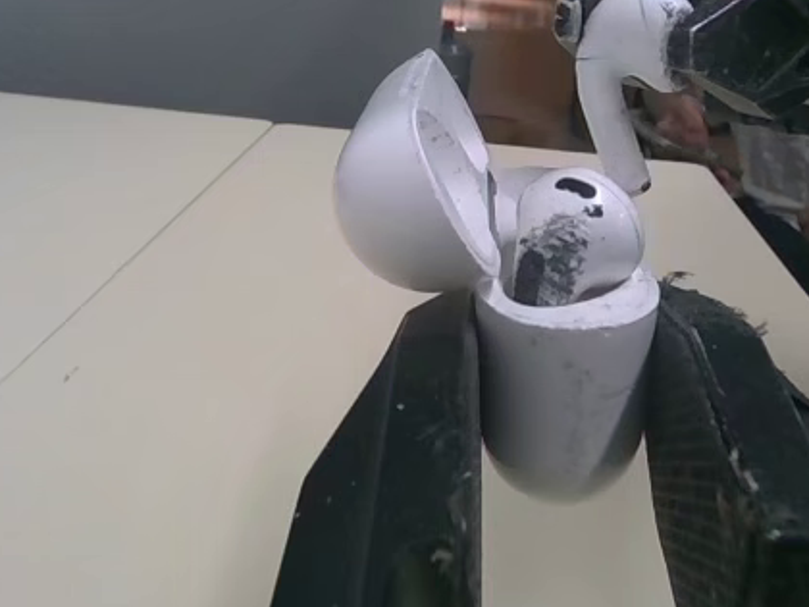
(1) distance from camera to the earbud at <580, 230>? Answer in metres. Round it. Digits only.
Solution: 0.08
